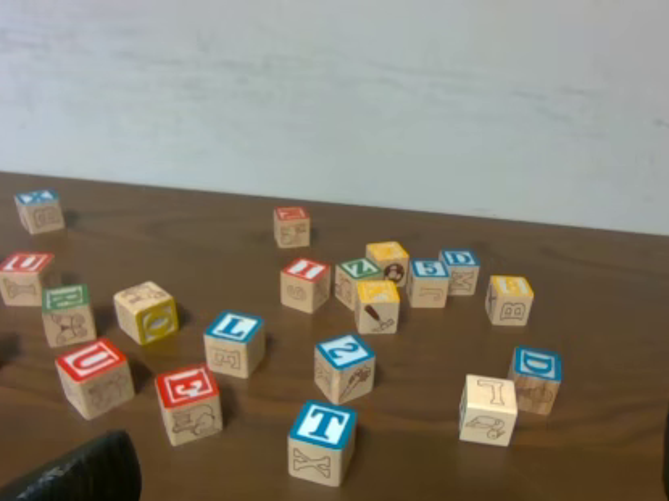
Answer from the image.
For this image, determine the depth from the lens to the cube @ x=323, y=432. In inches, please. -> Around 11 inches.
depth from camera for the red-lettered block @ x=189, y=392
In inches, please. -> Around 12 inches.
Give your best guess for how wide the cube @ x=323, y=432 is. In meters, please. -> Around 0.03 meters.
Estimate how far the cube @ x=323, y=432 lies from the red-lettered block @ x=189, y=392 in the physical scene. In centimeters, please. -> Around 8 centimeters.
